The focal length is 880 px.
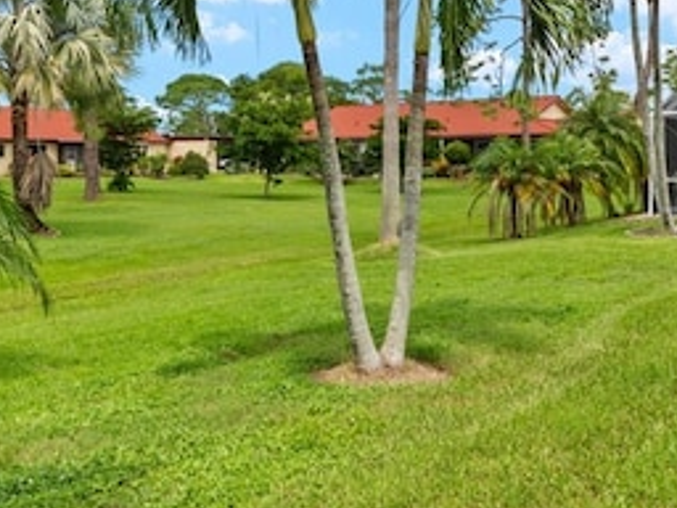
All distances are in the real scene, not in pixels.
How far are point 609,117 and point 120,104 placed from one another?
40.7ft

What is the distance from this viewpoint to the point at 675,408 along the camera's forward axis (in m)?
5.45

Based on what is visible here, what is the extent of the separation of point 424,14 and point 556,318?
3.40m

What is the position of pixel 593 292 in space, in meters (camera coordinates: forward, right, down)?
(9.92, 2.77, 0.39)

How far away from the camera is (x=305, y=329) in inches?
343

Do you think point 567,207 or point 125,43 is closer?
point 125,43

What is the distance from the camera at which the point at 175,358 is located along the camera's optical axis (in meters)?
7.64

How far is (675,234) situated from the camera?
1639 centimetres

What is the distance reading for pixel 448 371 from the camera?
6.84 m

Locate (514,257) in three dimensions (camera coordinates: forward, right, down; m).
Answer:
(13.47, 2.61, 0.02)

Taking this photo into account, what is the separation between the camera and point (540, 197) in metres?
19.4

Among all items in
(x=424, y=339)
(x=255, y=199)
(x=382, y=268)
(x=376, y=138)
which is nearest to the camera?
(x=424, y=339)

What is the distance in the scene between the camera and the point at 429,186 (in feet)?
147

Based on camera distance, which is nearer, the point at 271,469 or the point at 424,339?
the point at 271,469

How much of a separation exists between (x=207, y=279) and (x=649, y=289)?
23.2 ft

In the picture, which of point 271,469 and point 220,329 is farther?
point 220,329

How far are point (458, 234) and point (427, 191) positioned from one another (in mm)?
19309

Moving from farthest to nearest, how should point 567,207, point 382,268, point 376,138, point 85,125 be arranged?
point 376,138 → point 85,125 → point 567,207 → point 382,268

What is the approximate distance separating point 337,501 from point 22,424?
2592mm

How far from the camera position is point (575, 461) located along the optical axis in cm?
460

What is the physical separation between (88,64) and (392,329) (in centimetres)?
1542

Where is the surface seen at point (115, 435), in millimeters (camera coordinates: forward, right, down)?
(5410, -1357, 1081)

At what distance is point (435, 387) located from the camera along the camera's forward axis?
20.7ft
